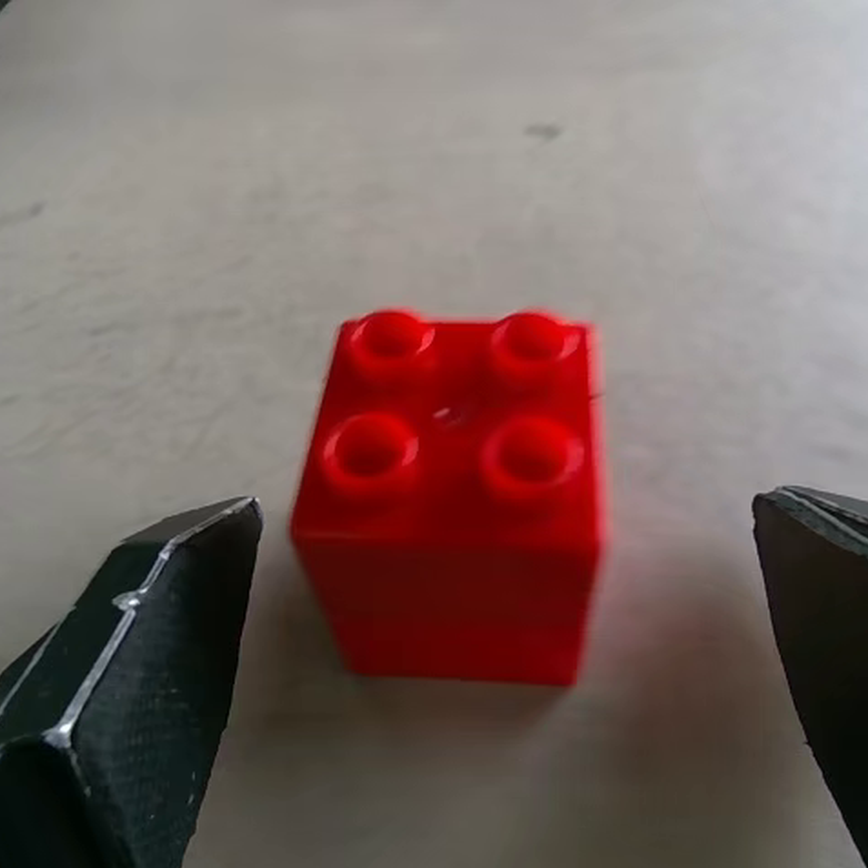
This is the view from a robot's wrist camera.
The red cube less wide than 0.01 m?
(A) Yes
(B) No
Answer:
B
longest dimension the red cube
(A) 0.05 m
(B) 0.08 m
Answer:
A
